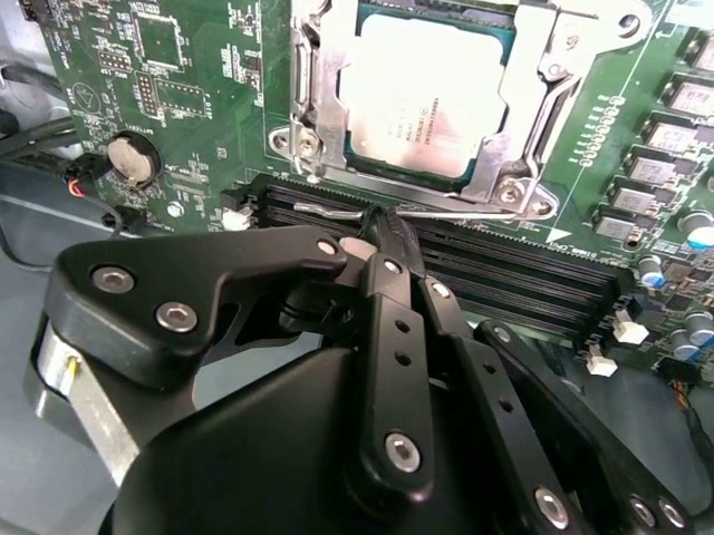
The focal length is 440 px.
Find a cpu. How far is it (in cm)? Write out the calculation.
Location: (430, 94)
Opposite edges: (343, 75), (502, 115)
Size in the image = √((502 - 343)² + (115 - 75)²) = 164 px
Real size ≈ 4.9 cm
Distance from the camera = focal length · real size / size in the image = 440 · 4.9 / 164 = 13.1 cm
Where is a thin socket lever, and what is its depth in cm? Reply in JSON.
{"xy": [449, 214], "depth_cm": 16.0}
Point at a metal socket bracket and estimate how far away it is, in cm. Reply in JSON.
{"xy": [524, 134], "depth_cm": 13.0}
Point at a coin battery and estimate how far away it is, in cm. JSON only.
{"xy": [135, 156], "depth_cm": 18.1}
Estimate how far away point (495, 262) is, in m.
0.17
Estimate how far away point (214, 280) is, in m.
0.09
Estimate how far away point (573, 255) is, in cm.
15.8
